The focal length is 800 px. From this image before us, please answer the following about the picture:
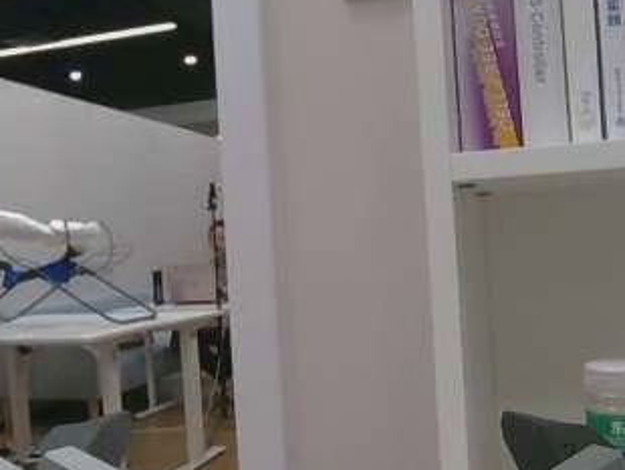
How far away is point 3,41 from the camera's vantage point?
23.575 ft

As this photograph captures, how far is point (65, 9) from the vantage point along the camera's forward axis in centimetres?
702.4

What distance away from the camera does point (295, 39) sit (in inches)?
31.49

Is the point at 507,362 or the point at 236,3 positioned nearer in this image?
the point at 507,362

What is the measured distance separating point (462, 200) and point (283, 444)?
352 millimetres

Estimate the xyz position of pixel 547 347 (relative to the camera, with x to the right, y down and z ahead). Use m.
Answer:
(0.209, 0.102, 0.726)

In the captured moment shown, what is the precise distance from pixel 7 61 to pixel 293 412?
23.920ft

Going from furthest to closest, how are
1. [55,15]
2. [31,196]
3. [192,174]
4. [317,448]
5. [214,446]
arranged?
[55,15] → [192,174] → [31,196] → [214,446] → [317,448]

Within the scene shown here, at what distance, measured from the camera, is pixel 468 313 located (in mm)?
564

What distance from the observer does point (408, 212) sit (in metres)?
0.767

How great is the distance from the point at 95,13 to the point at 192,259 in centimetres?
251.5

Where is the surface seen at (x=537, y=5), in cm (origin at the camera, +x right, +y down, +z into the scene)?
(15.2, -15.7, 55.4)

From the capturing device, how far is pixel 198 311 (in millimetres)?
3896

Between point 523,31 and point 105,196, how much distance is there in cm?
503.5

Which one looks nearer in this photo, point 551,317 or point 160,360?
point 551,317

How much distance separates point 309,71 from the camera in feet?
2.610

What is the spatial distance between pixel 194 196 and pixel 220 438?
2.632m

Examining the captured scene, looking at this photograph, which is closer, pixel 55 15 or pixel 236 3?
pixel 236 3

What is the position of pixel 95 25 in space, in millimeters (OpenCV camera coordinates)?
(-1935, -1859, 7010)

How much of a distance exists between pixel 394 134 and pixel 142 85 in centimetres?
652.0

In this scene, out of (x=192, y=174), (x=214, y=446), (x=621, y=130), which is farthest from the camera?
(x=192, y=174)

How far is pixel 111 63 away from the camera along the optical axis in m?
7.029

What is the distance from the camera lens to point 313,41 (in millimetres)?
794
